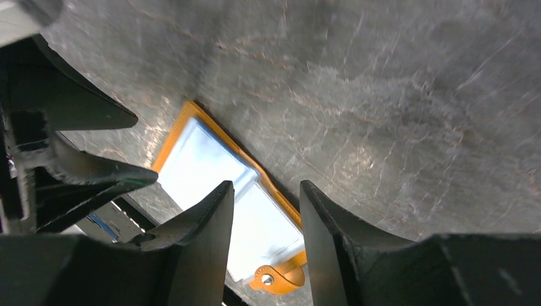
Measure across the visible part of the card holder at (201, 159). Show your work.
Actual size ≈ 17.0 cm
Edges: (173, 126), (297, 287)
Apparent size = sqrt((297 - 173)^2 + (287 - 126)^2) = 203 px
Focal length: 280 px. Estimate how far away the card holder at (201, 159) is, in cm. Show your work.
Depth = focal length * actual size / apparent size = 280 * 17.0 / 203 = 23.4 cm
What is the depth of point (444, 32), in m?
0.134
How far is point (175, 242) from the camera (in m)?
0.069
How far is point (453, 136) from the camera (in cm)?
15.0
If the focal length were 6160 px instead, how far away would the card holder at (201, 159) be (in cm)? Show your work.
Depth = focal length * actual size / apparent size = 6160 * 17.0 / 203 = 515.9 cm
